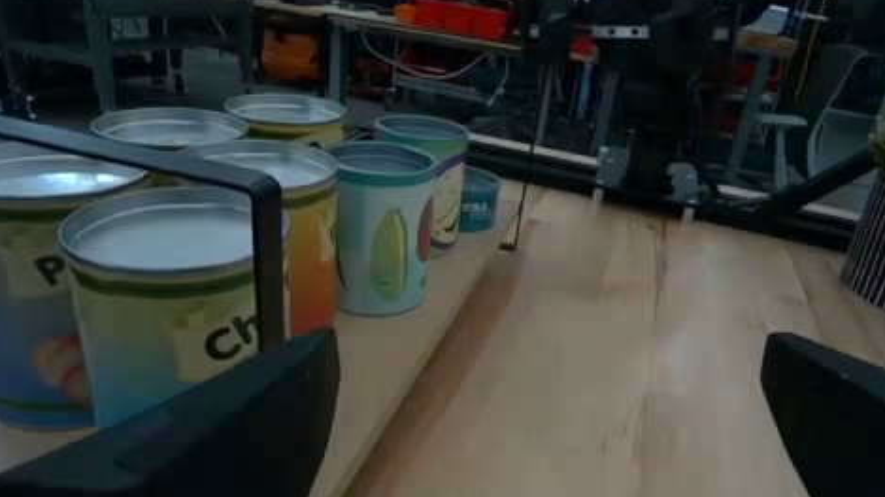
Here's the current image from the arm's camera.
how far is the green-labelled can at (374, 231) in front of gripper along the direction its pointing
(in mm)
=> 220 millimetres or so.
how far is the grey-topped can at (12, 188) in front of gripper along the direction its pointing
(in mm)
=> 102 millimetres or so.
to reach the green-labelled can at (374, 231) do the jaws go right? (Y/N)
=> N
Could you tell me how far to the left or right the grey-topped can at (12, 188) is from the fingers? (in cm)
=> Estimate: 17.8 centimetres left.
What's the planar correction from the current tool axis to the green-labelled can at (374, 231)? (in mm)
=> Go 84 millimetres left and 44 millimetres down.
